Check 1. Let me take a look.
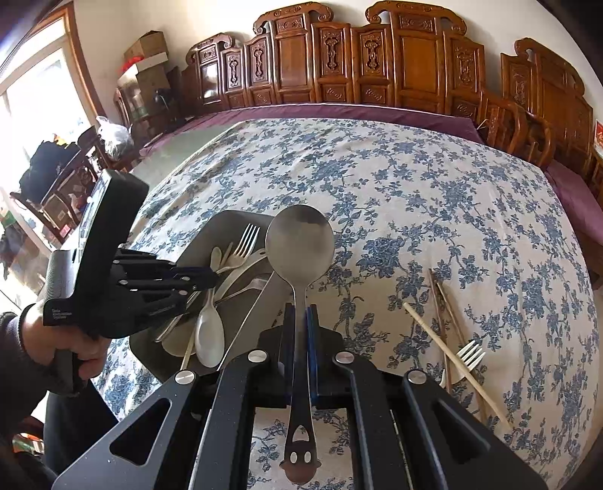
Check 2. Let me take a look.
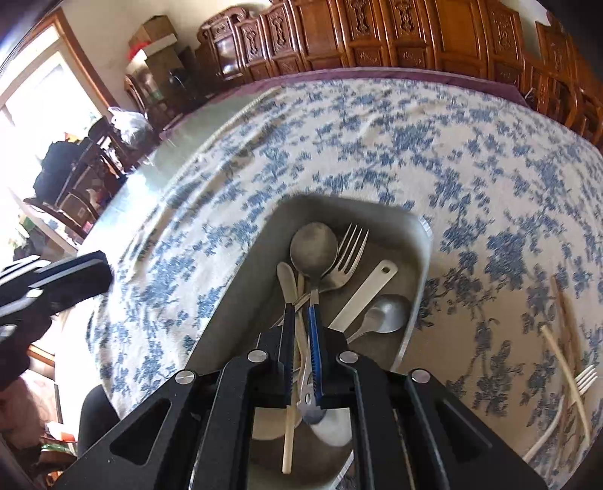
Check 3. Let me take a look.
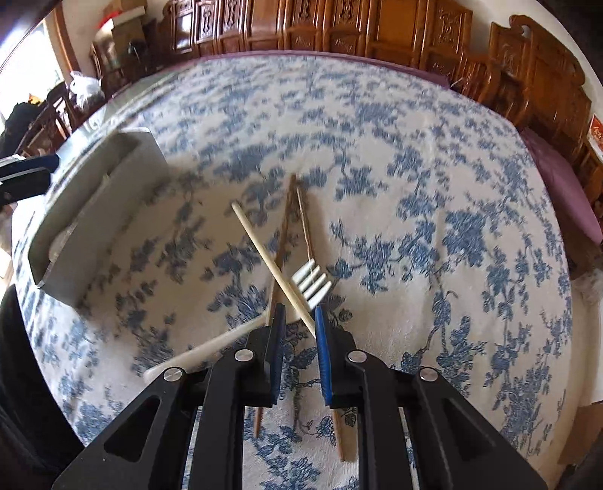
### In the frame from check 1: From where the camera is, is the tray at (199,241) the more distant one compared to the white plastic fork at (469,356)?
Yep.

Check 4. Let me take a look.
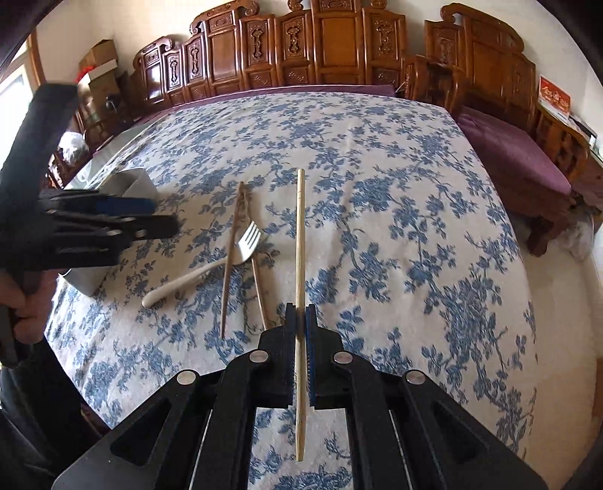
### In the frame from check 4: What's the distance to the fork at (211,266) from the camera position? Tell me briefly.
Somewhere near 21.6 cm.

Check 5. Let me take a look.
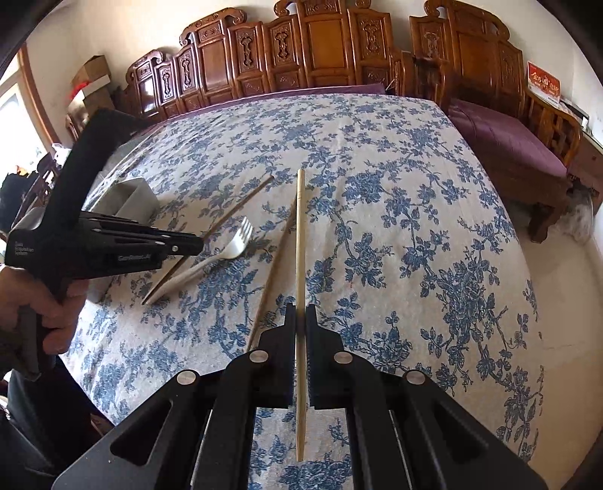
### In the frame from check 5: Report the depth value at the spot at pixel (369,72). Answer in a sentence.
I'd estimate 88.6 cm.

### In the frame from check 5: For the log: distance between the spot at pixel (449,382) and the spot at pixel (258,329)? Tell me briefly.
Roughly 16.0 cm.

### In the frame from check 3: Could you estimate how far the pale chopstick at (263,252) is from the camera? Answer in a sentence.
It's about 16.3 cm away.

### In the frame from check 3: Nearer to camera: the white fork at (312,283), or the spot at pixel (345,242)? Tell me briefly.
Going with the white fork at (312,283).

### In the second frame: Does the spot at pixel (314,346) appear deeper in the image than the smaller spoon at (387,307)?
Nope.

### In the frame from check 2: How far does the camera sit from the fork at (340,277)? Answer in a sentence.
It's roughly 18.6 cm from the lens.

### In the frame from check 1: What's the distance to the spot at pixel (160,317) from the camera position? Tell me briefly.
Somewhere near 14.3 cm.

